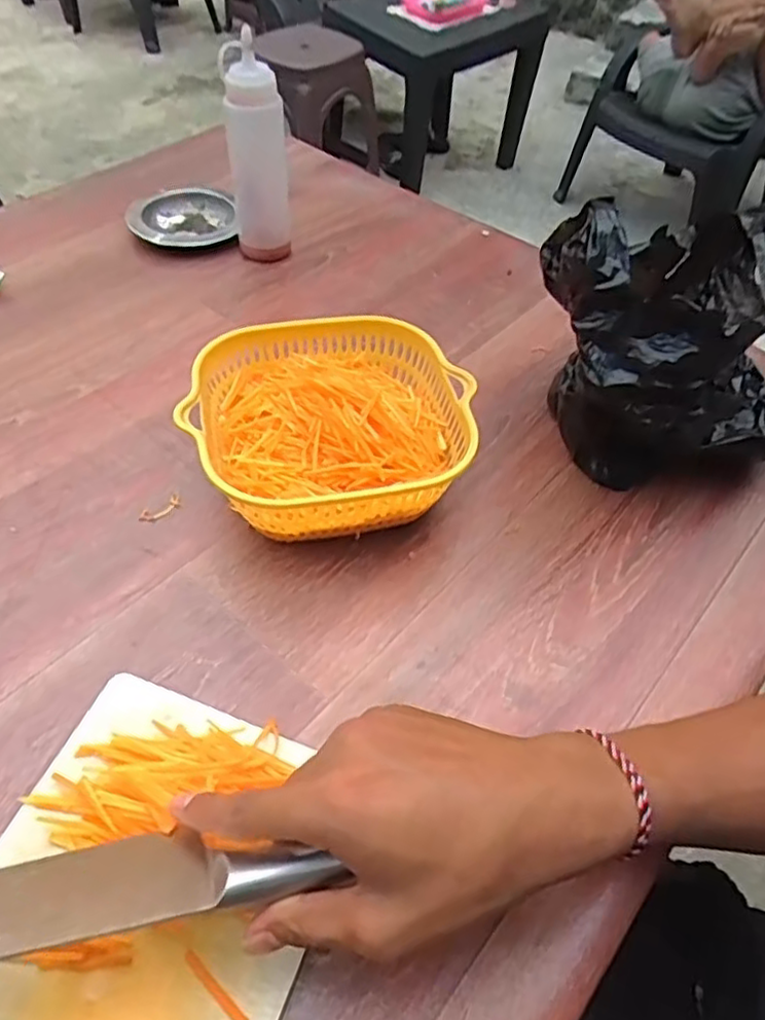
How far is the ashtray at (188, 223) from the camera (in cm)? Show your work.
Edge pixels: (126, 226), (236, 214)
Real size: about 11.2 cm
Size in the image = sqrt((236 - 126)^2 + (226 - 214)^2) = 111 px
Focal length: about 690 px
Distance = focal length * real size / size in the image = 690 * 11.2 / 111 = 69.6 cm
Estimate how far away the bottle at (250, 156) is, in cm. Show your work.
Edge pixels: (244, 24), (270, 262)
Real size: about 21.5 cm
Size in the image = sqrt((270 - 244)^2 + (262 - 24)^2) = 239 px
Distance = focal length * real size / size in the image = 690 * 21.5 / 239 = 62.1 cm
